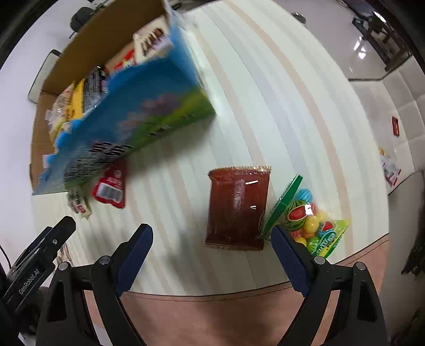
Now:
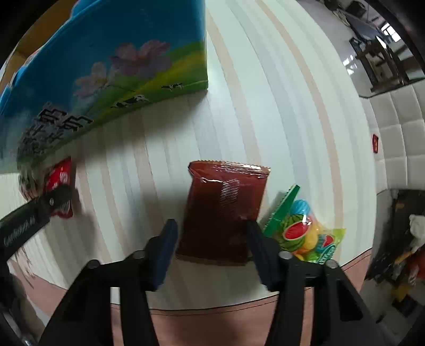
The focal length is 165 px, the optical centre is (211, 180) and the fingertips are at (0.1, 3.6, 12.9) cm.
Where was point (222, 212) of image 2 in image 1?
[235, 206]
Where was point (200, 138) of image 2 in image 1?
[215, 151]
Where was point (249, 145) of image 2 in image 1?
[253, 151]
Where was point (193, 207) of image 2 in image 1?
[214, 205]
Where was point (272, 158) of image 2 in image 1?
[272, 158]
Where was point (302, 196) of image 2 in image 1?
[304, 186]
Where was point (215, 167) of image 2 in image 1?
[227, 172]
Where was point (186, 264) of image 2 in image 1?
[214, 250]
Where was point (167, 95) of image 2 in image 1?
[185, 122]
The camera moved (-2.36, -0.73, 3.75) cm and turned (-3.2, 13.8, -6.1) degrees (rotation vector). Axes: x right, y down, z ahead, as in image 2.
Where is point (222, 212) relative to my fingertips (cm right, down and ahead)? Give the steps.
Match in image 1: (235, 206)
Lens distortion: small
Corrected for the turn = (235, 206) rotated by (3.2, -13.8, 6.1) degrees = (193, 197)
Parallax in x = 193 − 222 = -29 px
Pixels from centre = 193 − 211 = -18 px
Depth = (focal length × move right − pixels from centre × move ahead) ÷ parallax = (165 × (-2.36) − (-18) × 3.75) ÷ (-29) = (-389.4 − (-67.5)) ÷ (-29) = -321.9 ÷ (-29) = 11.1 cm
Right of the camera = (x − centre x) × depth ÷ focal length = (222 − 211) × 11.1 ÷ 165 = 0.7 cm
Down from the camera = (y − centre y) × depth ÷ focal length = (212 − 180) × 11.1 ÷ 165 = 2.2 cm
Offset = (right, down, depth) − fingertips = (0.7, 2.2, 11.1) − (0.1, 3.6, 12.9) = (0.6, -1.4, -1.8) cm
Between the fingers? no
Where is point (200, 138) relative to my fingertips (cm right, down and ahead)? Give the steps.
Match in image 1: (215, 151)
Lens distortion: small
Corrected for the turn = (215, 151) rotated by (3.2, -13.8, 6.1) degrees = (178, 139)
Parallax in x = 178 − 200 = -22 px
Pixels from centre = 178 − 211 = -33 px
Depth = (focal length × move right − pixels from centre × move ahead) ÷ parallax = (165 × (-2.36) − (-33) × 3.75) ÷ (-22) = (-389.4 − (-123.75)) ÷ (-22) = -265.65 ÷ (-22) = 12.1 cm
Right of the camera = (x − centre x) × depth ÷ focal length = (200 − 211) × 12.1 ÷ 165 = -0.8 cm
Down from the camera = (y − centre y) × depth ÷ focal length = (138 − 180) × 12.1 ÷ 165 = -3.1 cm
Offset = (right, down, depth) − fingertips = (-0.8, -3.1, 12.1) − (0.1, 3.6, 12.9) = (-0.9, -6.7, -0.8) cm
Between the fingers? no
